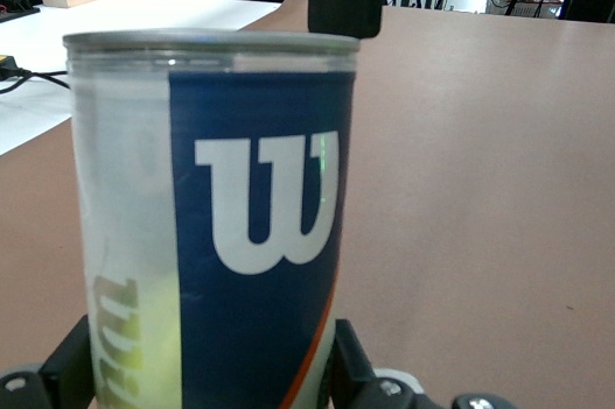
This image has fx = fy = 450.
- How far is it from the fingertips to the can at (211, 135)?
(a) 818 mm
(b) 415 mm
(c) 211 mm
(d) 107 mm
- d
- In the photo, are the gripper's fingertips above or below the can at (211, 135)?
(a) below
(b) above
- a
